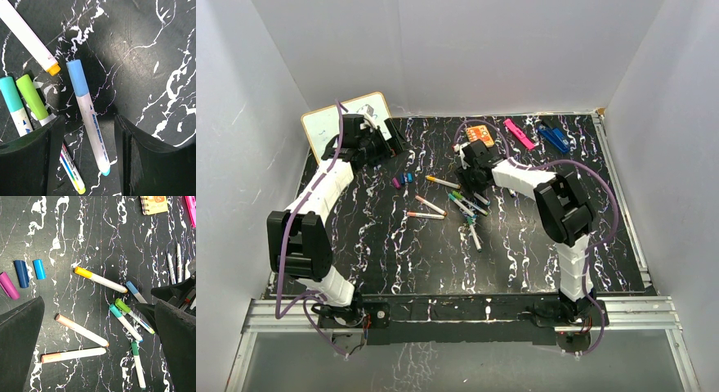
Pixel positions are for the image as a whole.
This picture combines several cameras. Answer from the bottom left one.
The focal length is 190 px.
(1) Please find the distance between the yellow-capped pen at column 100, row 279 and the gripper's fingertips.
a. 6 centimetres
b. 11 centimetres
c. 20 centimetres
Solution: c
